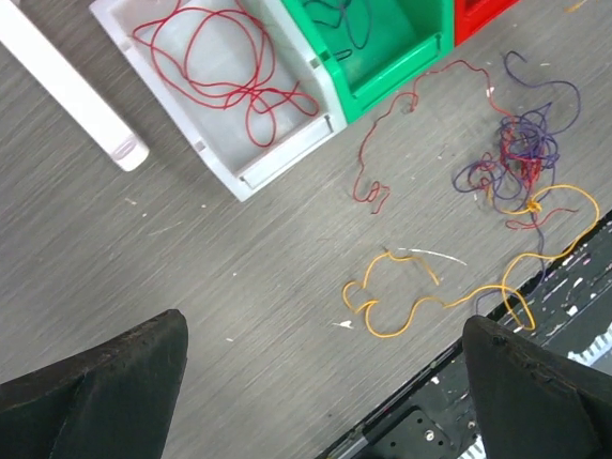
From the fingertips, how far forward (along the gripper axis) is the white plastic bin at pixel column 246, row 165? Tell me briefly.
Approximately 10 inches.
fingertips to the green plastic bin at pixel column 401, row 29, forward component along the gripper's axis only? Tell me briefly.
Roughly 14 inches ahead of the tips.
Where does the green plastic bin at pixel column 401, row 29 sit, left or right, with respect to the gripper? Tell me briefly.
Right, that's it.
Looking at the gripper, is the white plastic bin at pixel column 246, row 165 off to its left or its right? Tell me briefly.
Hmm, left.
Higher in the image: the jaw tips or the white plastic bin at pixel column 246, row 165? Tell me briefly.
The white plastic bin at pixel column 246, row 165 is higher in the image.
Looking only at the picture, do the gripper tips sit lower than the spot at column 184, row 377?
No.
